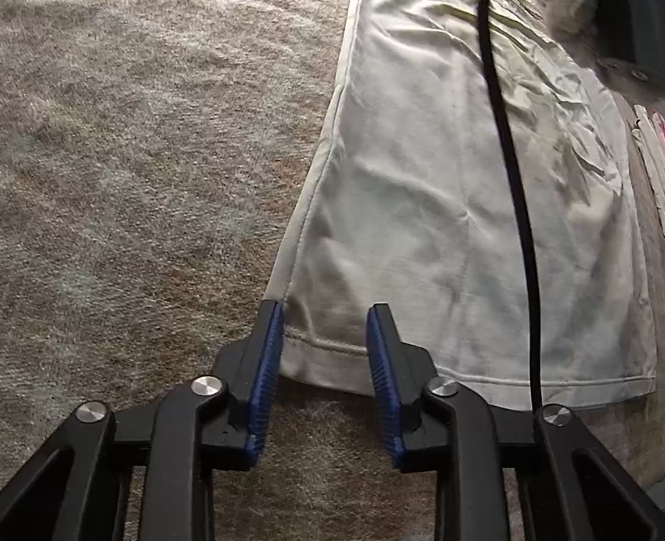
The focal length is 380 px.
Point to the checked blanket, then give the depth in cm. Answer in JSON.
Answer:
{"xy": [71, 136], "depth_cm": 11.7}

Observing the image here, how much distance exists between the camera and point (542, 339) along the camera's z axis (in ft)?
0.640

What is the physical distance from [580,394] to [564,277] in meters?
0.079

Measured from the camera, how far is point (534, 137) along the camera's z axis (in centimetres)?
24.5

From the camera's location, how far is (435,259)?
0.173 meters

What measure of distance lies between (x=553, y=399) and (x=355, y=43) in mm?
236

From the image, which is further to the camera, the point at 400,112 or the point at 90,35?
the point at 400,112

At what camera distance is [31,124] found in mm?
108

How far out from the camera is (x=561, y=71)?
33.6 centimetres

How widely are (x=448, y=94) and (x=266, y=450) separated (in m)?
0.216

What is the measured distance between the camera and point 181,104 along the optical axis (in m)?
0.141

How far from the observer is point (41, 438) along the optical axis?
0.090 meters

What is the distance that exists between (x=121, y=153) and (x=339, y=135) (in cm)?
9.5

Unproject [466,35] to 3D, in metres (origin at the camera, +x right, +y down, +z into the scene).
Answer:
(0.108, -0.180, 0.246)

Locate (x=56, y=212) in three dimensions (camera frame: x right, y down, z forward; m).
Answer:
(-0.099, -0.017, 0.110)

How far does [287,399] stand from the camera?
129mm

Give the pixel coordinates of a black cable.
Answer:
[509,150]

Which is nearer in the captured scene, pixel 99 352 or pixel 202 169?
pixel 99 352

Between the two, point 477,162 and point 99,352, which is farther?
point 477,162
